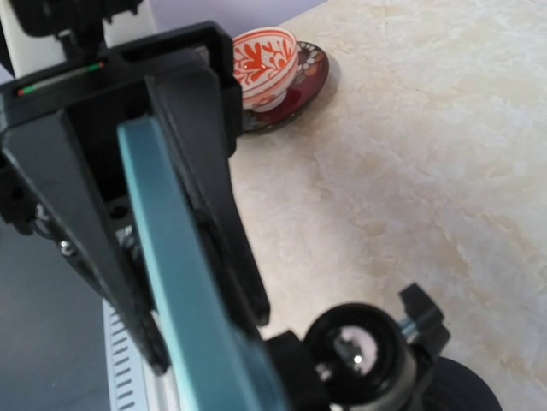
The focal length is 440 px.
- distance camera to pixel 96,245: 11 centimetres.
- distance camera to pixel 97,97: 12 centimetres.
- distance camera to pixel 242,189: 45 centimetres.
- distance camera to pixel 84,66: 13 centimetres.
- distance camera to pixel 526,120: 36 centimetres.
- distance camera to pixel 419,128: 40 centimetres.
